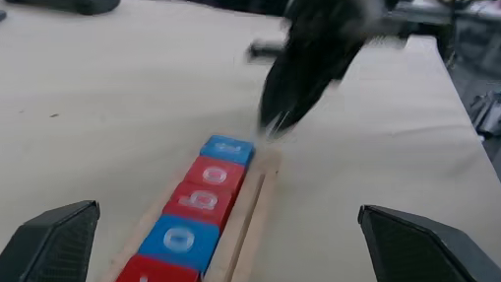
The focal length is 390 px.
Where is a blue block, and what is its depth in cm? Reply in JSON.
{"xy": [181, 242], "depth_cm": 17.9}
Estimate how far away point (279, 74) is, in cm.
25.2
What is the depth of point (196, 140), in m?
0.287
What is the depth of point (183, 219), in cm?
19.3
